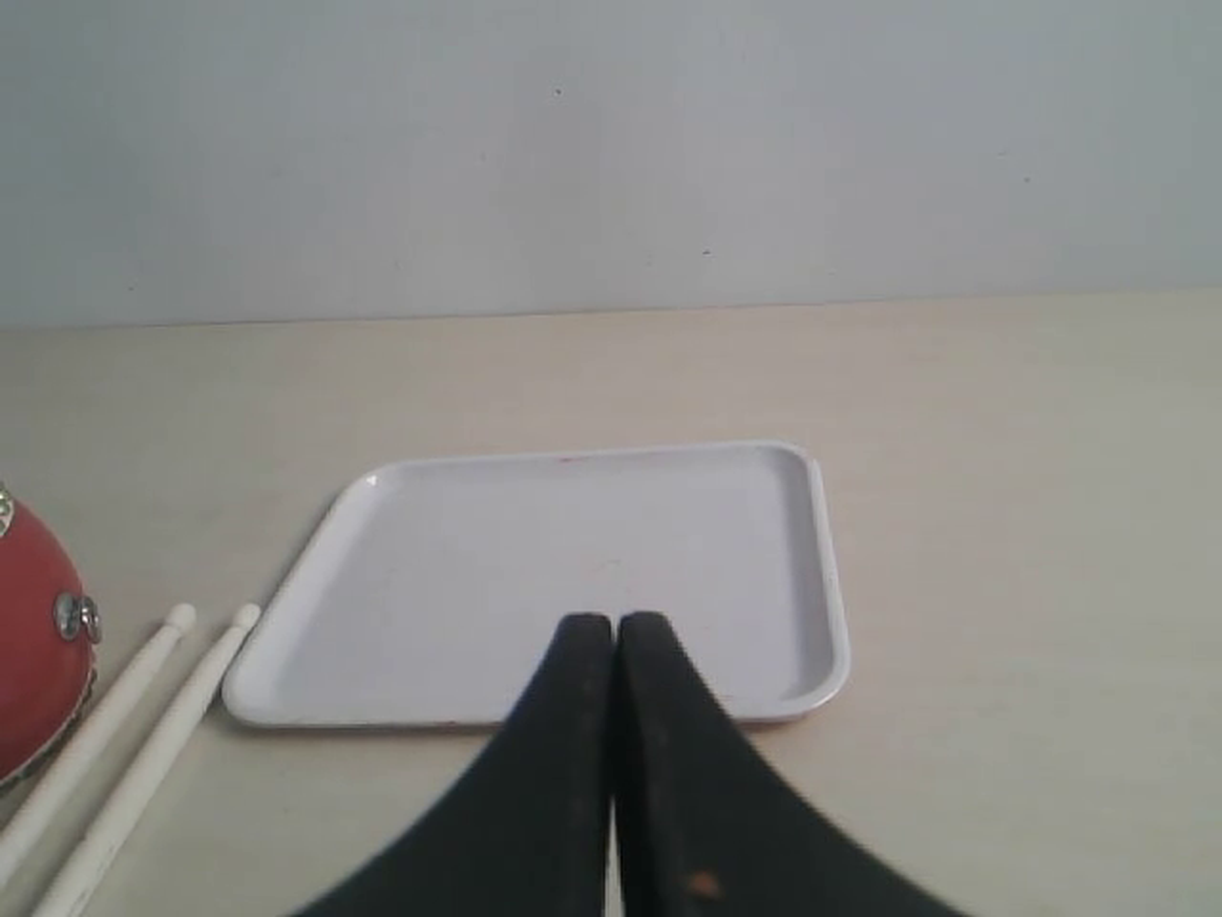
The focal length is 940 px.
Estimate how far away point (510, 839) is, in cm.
6.9
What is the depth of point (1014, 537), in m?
0.433
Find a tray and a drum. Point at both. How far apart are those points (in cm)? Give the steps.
Tray: pixel (413, 616), depth: about 43.7 cm
Drum: pixel (48, 619), depth: about 39.6 cm
Gap across the image: about 14.3 cm
Depth gap = 43.7 - 39.6 = 4.1 cm
Distance = sqrt(gap across the image^2 + depth gap^2) = sqrt(14.3^2 + 4.1^2) = 14.9 cm
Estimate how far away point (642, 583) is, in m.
0.433
